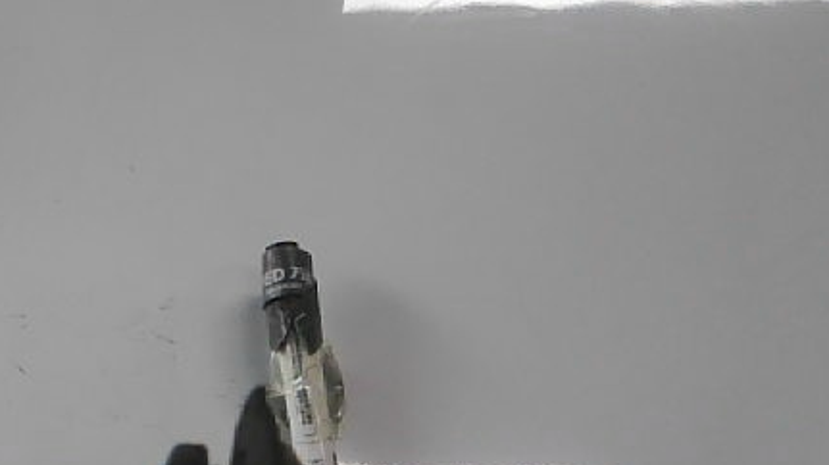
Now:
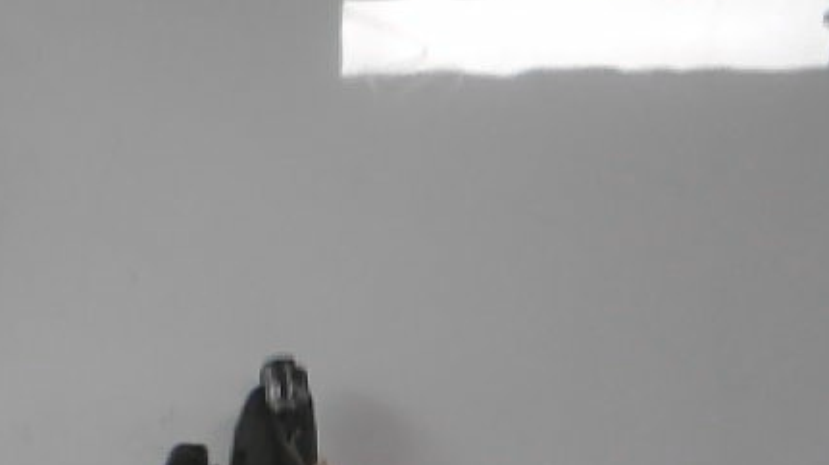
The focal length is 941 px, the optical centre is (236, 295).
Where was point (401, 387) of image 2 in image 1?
[409, 275]
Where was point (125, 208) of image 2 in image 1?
[122, 90]
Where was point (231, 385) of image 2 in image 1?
[232, 273]
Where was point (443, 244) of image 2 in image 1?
[455, 129]
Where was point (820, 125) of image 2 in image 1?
out of view
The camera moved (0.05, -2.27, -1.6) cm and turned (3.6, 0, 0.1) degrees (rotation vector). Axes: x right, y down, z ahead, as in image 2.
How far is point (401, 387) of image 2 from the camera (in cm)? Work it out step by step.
Match in image 1: (409, 275)
Lens distortion: small
With the camera's turn undone = (409, 275) rotated by (-3.6, 0, -0.1) degrees = (409, 334)
Shift in y = 334 - 387 = -53 px
Pixels from centre = 334 - 295 = 39 px
Depth = (focal length · move down - pixels from centre · move ahead) / shift = (941 · (-2.27) - 39 · (-1.6)) / (-53) = (-2136.07 - (-62.4)) / (-53) = -2073.67 / (-53) = 39.1 cm
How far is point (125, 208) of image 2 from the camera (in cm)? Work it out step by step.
Match in image 1: (122, 90)
Lens distortion: small
With the camera's turn undone = (122, 90) rotated by (-3.6, 0, -0.1) degrees = (123, 151)
Shift in y = 151 - 208 = -57 px
Pixels from centre = 151 - 295 = -144 px
Depth = (focal length · move down - pixels from centre · move ahead) / shift = (941 · (-2.27) - (-144) · (-1.6)) / (-57) = (-2136.07 - 230.4) / (-57) = -2366.47 / (-57) = 41.5 cm
